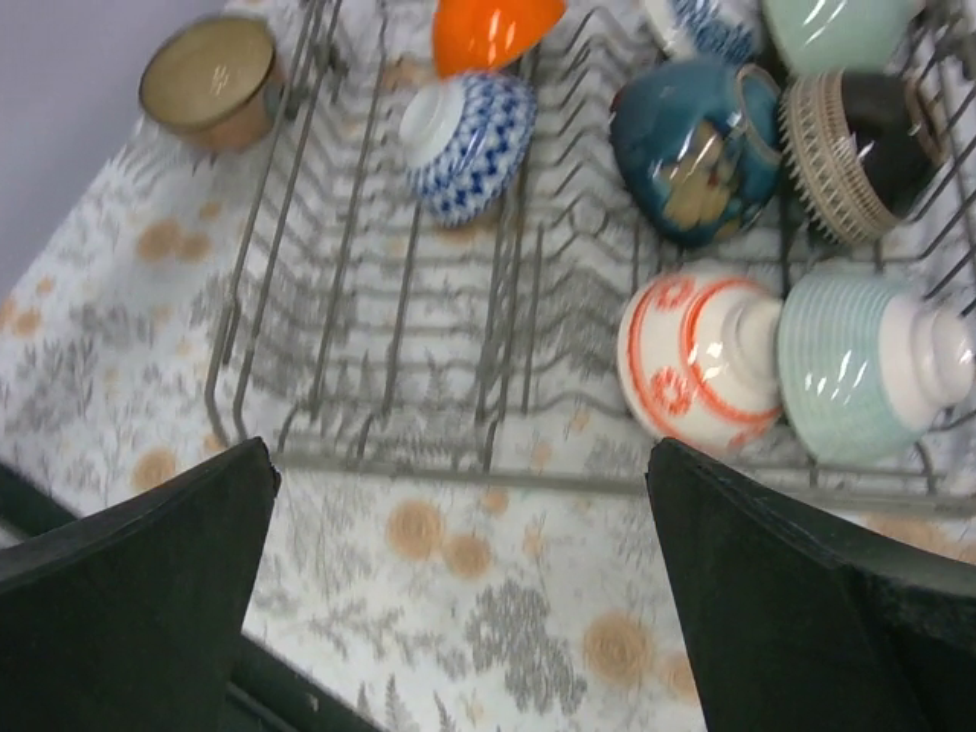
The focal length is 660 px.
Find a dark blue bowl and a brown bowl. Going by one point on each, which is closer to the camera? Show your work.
Dark blue bowl: at (691, 122), depth: about 37.2 cm
Brown bowl: at (211, 87), depth: about 59.9 cm
Comparison: 37.2 < 59.9
Answer: dark blue bowl
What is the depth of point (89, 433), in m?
0.53
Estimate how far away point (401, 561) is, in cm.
43.5
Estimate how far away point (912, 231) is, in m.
0.44
